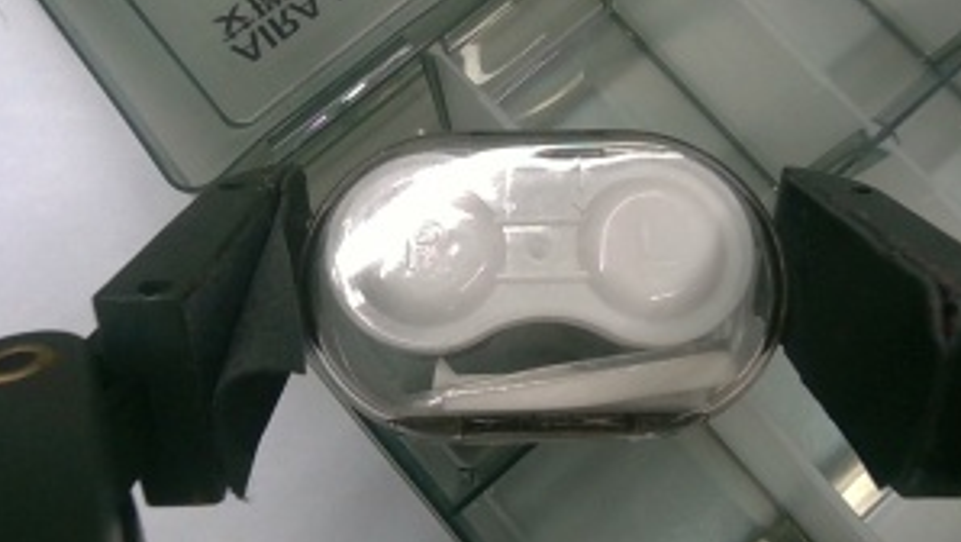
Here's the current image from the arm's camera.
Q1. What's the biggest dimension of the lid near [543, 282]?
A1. My estimate is 5.9 cm.

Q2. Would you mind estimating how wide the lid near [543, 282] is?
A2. 3.6 cm or so.

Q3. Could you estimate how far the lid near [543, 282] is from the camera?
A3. Close to 8.3 cm.

